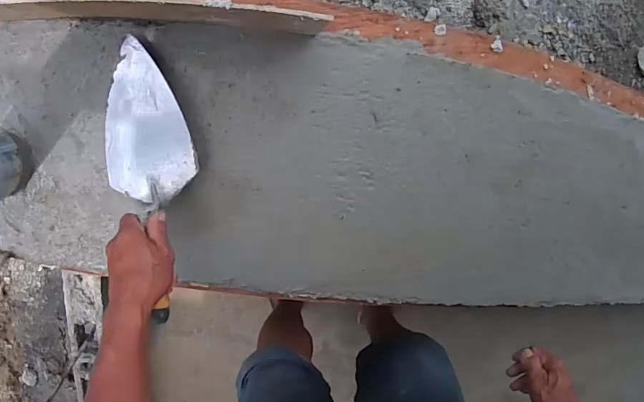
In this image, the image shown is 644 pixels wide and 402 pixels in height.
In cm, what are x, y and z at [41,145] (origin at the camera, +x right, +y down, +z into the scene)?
(-38.2, -7.8, 51.9)

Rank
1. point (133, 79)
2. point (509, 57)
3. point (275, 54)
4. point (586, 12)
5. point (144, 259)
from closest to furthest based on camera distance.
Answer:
1. point (144, 259)
2. point (133, 79)
3. point (275, 54)
4. point (509, 57)
5. point (586, 12)

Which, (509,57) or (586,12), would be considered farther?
(586,12)

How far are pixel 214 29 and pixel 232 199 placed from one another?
223 millimetres

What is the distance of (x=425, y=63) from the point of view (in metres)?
0.57

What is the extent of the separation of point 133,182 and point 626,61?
1.19 metres

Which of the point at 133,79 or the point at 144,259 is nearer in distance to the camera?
the point at 144,259

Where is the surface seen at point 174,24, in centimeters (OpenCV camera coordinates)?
(-18.4, -22.5, 50.8)

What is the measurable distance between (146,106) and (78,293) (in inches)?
22.88

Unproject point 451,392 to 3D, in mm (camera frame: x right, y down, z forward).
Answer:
(207, 300, 635)

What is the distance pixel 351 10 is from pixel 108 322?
50.3 cm

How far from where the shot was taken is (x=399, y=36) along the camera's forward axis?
598 mm

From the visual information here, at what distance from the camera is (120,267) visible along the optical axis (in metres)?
0.40

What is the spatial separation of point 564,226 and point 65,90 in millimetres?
785

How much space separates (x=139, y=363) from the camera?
0.37 metres

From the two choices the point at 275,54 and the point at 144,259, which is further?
the point at 275,54

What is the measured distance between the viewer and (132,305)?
1.266 ft

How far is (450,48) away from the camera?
0.61 meters

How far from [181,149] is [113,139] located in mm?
92

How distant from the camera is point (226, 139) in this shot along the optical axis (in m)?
0.56

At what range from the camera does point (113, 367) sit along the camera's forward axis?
0.35m

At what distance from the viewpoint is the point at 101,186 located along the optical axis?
548mm

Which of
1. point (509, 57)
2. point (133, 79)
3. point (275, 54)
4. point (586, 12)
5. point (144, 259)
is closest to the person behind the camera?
point (144, 259)
